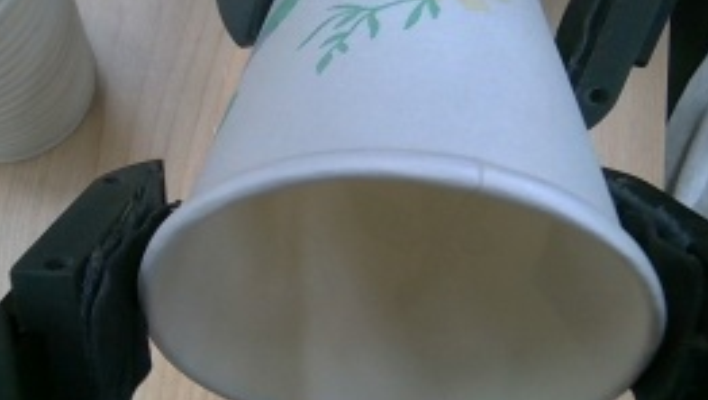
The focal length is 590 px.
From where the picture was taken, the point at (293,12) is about 8.2 cm away.
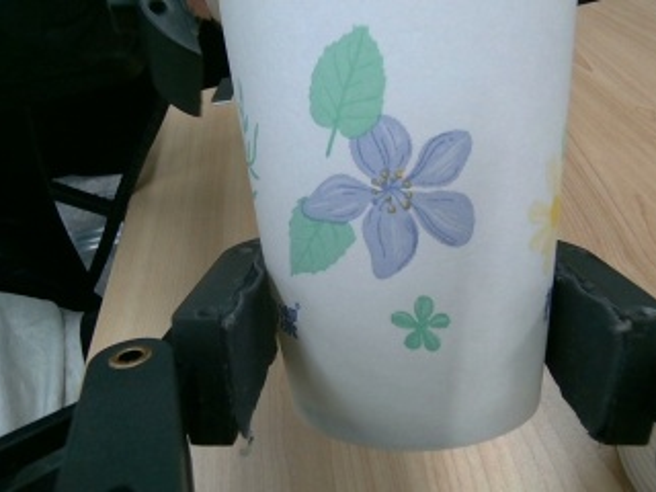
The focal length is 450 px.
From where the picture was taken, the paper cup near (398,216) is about 6.6 cm away.
